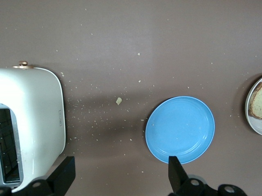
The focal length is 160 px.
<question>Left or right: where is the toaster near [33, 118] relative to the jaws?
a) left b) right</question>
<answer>a</answer>
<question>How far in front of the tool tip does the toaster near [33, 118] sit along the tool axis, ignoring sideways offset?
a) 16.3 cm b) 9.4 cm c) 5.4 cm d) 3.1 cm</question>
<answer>b</answer>
